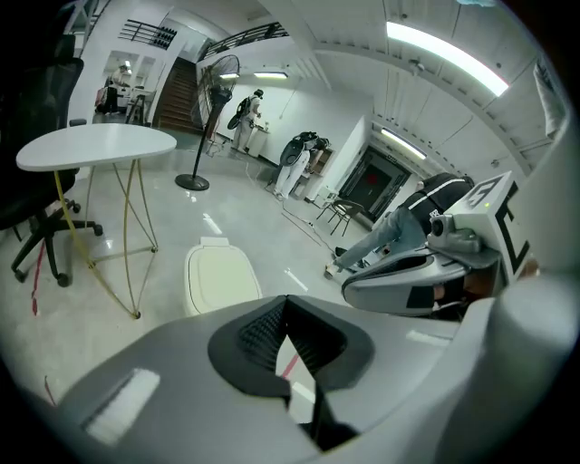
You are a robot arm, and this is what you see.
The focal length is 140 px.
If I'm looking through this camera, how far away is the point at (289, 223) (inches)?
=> 73.0 in
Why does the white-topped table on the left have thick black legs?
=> Its legs are actually thin and gold-coloured.
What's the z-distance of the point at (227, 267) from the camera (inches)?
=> 15.7 in
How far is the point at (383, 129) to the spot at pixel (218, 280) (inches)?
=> 161.9 in
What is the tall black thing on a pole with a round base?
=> It's a standing fan.
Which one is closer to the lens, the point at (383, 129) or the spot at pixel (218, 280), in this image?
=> the spot at pixel (218, 280)
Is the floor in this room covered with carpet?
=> No, it's smooth and shiny.
